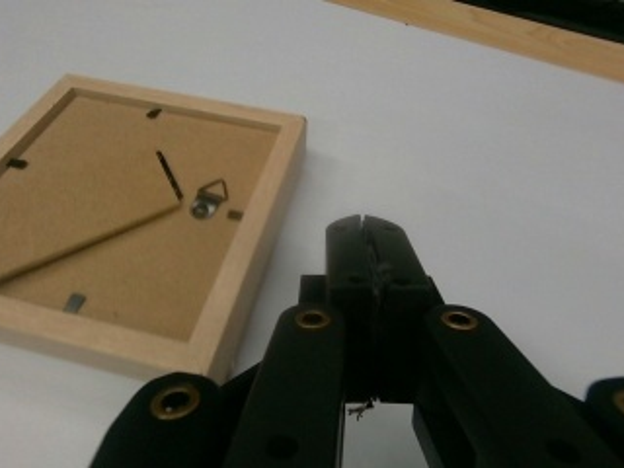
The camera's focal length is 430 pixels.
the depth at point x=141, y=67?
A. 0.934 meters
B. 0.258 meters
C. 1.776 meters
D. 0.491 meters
B
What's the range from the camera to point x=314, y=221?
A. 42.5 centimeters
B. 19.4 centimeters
B
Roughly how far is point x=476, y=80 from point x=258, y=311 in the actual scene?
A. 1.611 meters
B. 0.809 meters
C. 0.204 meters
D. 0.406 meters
C
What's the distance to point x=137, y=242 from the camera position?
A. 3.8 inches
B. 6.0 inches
B
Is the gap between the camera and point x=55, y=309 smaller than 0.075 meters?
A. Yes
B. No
B
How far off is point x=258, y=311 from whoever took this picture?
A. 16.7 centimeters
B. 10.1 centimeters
A
